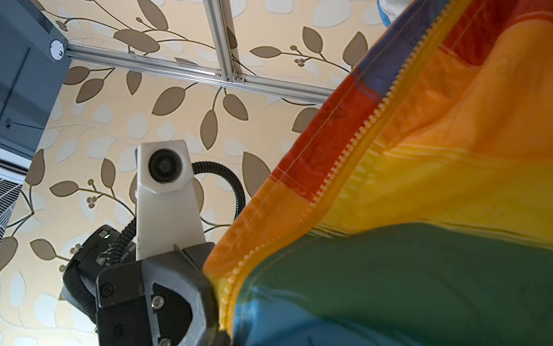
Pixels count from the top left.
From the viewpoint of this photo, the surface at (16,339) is 68.6cm away.
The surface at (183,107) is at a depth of 85.4cm.
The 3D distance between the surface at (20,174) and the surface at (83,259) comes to 240.0cm.
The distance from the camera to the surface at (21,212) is 76.2cm.
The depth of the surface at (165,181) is 20.2cm.
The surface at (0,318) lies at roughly 69.5cm from the camera.
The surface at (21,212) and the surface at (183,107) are 53.5cm apart.
